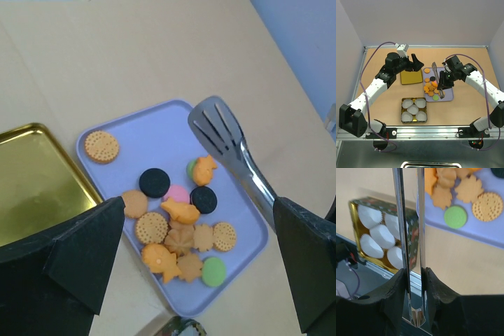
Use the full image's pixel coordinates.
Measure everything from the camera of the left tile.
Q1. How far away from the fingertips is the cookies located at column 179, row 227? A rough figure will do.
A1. 25 cm.

